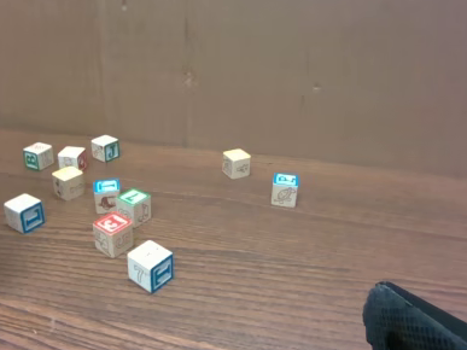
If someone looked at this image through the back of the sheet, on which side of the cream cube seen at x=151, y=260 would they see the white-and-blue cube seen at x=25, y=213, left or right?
Right
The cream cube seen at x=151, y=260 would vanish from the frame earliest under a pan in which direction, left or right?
Right
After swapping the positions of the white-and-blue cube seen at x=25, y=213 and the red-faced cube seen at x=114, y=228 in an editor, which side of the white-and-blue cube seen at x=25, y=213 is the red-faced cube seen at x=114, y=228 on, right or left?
Left
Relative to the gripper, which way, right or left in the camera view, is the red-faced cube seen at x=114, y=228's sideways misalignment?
Left
